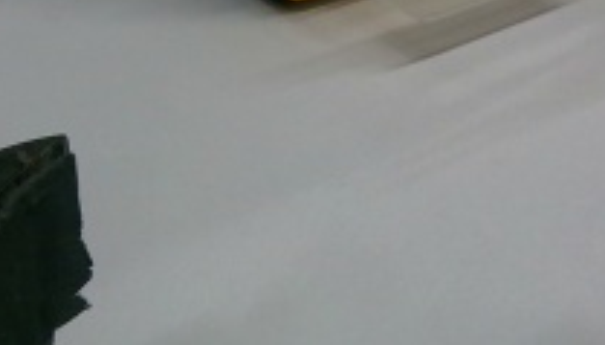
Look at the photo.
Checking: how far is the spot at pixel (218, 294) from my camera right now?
18.0 cm.

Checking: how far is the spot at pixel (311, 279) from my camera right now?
18.2 cm.

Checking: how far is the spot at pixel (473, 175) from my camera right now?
21.4 cm.

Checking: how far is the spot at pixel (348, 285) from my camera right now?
18.0 cm.

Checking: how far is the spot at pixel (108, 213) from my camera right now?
20.8 cm.

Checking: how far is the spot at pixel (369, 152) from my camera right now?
22.6 cm.

